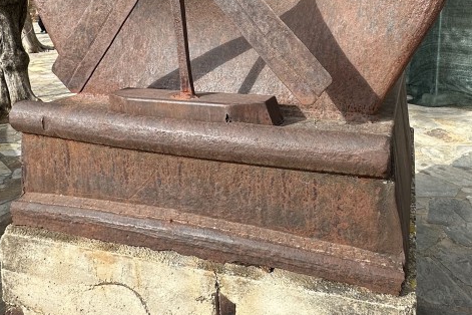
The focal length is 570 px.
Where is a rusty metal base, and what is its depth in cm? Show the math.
Location: (224, 187)
Opposite edges: (23, 163), (408, 208)
Size in the image = √((408 - 23)² + (208 - 163)²) = 388 px
True size ≈ 74.8 cm
Distance = focal length × true size / size in the image = 570 × 74.8 / 388 = 109.9 cm
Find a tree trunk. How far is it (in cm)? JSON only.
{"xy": [8, 42], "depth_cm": 440.3}
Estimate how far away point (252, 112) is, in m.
1.08
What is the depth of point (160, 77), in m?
1.31
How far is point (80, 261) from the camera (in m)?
1.20
